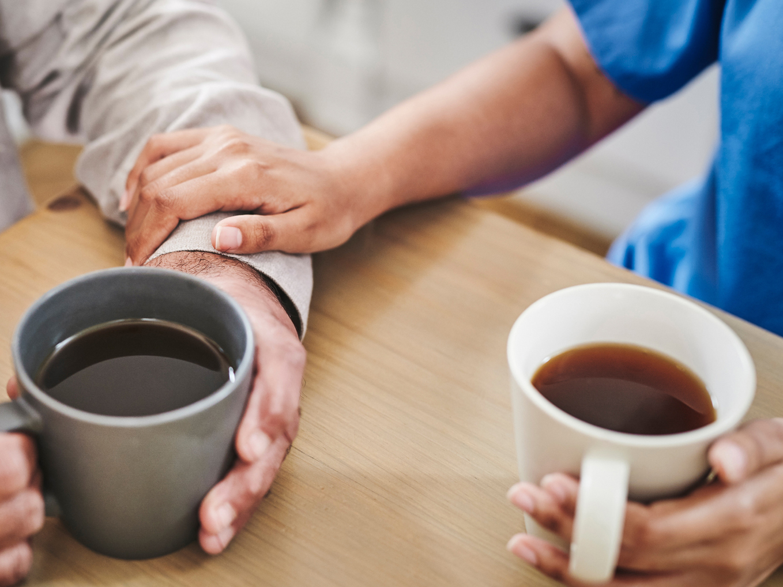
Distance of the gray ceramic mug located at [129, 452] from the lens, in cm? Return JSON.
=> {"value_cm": 30.9}
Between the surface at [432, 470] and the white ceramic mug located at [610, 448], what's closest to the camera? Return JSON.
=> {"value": "white ceramic mug located at [610, 448]"}
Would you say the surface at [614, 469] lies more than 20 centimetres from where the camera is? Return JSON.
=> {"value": true}
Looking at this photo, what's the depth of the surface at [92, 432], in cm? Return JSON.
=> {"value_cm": 30.5}
